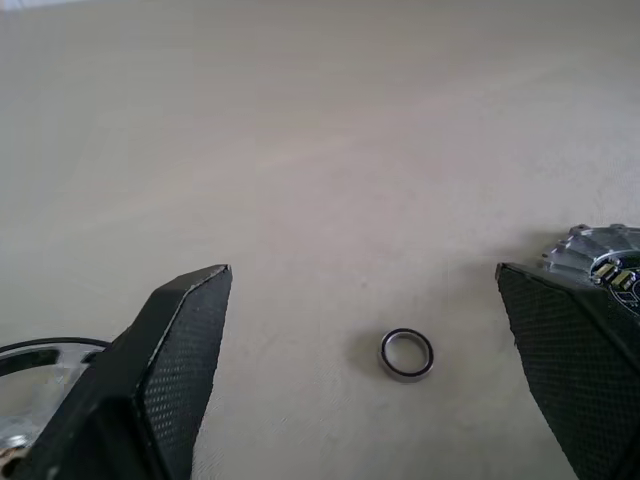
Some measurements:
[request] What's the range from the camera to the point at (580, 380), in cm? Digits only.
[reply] 7
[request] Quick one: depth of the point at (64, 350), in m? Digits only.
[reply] 0.13
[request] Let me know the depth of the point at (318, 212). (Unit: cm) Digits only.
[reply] 19
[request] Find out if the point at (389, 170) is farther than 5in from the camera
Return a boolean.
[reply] true
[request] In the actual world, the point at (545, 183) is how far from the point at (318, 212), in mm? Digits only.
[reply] 124
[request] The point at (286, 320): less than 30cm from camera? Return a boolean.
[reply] true
